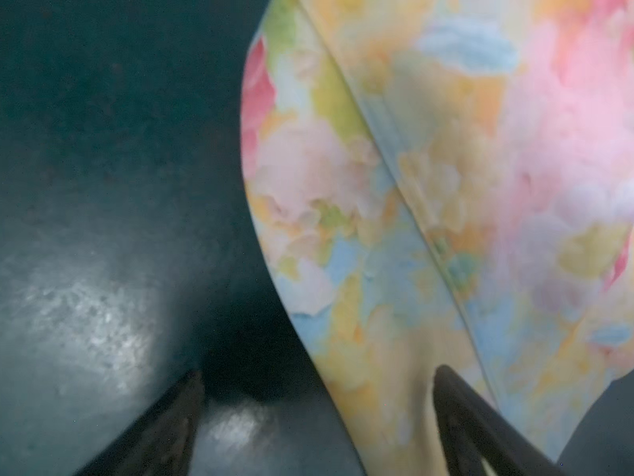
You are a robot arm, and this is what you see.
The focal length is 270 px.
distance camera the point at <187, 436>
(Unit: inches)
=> 3.3 inches
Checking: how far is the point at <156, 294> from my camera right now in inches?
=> 3.7 inches
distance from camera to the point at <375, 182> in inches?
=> 3.5 inches
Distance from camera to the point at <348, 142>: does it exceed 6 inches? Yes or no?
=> no
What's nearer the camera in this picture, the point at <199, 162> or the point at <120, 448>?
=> the point at <120, 448>
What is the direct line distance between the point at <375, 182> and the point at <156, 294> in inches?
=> 3.3 inches
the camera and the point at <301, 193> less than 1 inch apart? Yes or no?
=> no
